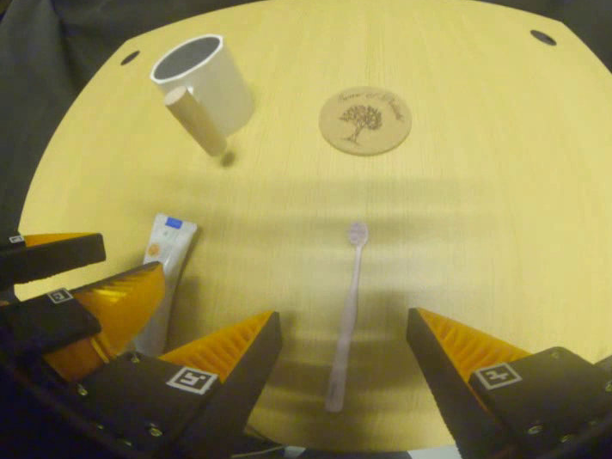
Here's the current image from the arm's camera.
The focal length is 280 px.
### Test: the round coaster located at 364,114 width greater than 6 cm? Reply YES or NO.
YES

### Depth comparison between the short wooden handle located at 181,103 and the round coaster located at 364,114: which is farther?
round coaster

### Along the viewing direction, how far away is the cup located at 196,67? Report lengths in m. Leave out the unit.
0.183

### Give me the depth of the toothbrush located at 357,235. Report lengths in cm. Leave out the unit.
21.3

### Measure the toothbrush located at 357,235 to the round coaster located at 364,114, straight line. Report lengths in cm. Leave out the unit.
13.9

